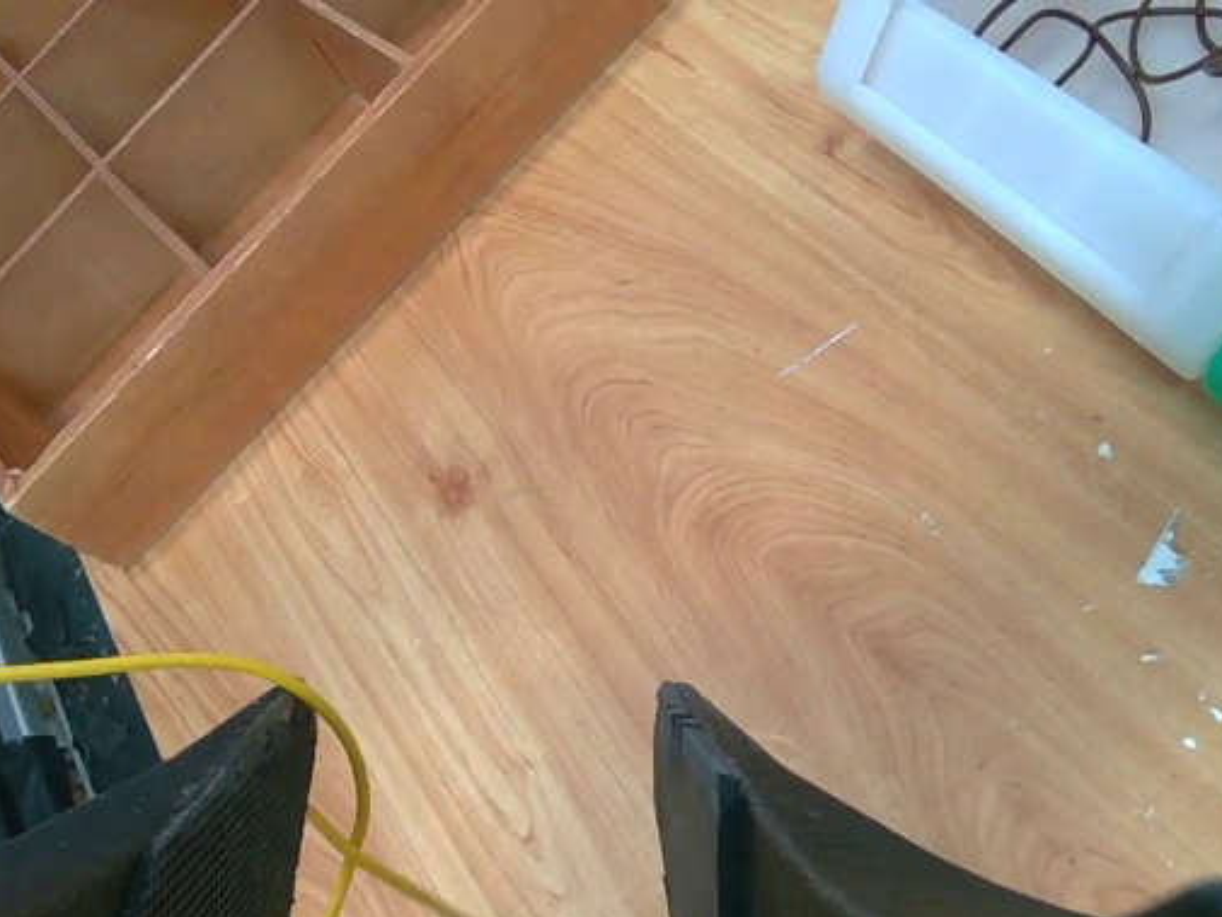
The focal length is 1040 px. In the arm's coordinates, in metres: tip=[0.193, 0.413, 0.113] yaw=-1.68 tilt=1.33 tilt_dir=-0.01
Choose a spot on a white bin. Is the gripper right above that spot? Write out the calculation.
White bin: at (1160, 228)
Going straight down, the gripper lands at: (675, 840)
Gap right in the picture ~ 0.115 m
Gap up in the picture ~ 0.098 m
Picture right, in the arm's axes = (cos(yaw), sin(yaw)) = (cos(-1.68), sin(-1.68)) = (-0.109, -0.994)
Picture up, in the arm's axes = (-sin(yaw), cos(yaw)) = (0.994, -0.109)
Move = gap right * picture right + gap up * picture up = 0.115 * (-0.109, -0.994) + 0.098 * (0.994, -0.109) = (0.085, -0.125) m
Goal = tip + move = (0.193, 0.413) + (0.085, -0.125) = (0.278, 0.288) m
Distance to move = sqrt(0.085**2 + (-0.125)**2) = 0.151 m
Lined up (within 0.02 m)? 0.151 >= 0.02, so no
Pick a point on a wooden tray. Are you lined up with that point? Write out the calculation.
Wooden tray: at (141, 182)
Going straight down, the gripper lands at: (675, 840)
Gap right in the picture ~ -0.159 m
Gap up in the picture ~ 0.222 m
Picture right, in the arm's axes = (cos(yaw), sin(yaw)) = (cos(-1.68), sin(-1.68)) = (-0.109, -0.994)
Picture up, in the arm's axes = (-sin(yaw), cos(yaw)) = (0.994, -0.109)
Move = gap right * picture right + gap up * picture up = -0.159 * (-0.109, -0.994) + 0.222 * (0.994, -0.109) = (0.238, 0.134) m
Goal = tip + move = (0.193, 0.413) + (0.238, 0.134) = (0.431, 0.547) m
Distance to move = sqrt(0.238**2 + 0.134**2) = 0.273 m
Lined up (within 0.02 m)? 0.273 >= 0.02, so no
